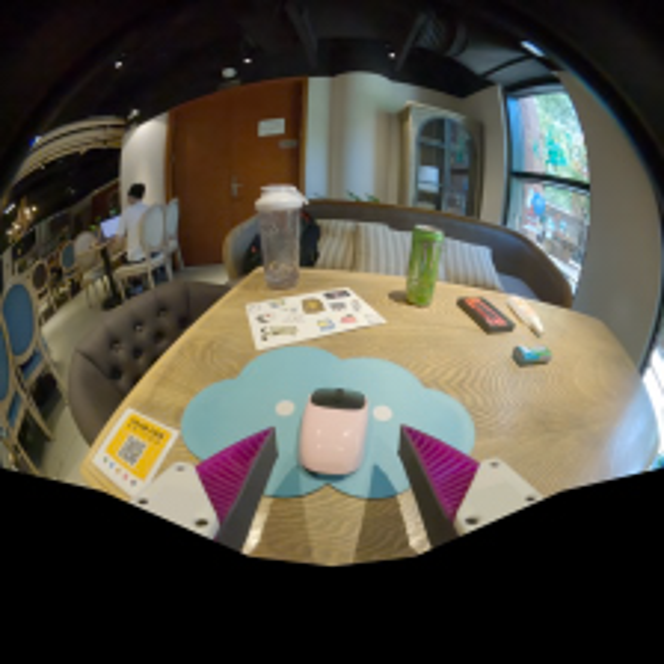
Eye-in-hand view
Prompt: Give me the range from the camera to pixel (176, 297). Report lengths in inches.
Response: Roughly 26.9 in from the viewpoint.

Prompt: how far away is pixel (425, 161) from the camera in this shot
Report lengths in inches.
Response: Estimated at 80.4 in.

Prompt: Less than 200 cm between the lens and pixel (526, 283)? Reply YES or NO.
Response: YES

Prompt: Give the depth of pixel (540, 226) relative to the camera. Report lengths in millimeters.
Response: Approximately 1438 mm.

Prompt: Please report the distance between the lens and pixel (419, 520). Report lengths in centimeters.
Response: It's 16.3 cm away.

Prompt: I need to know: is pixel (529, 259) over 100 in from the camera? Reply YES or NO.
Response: NO

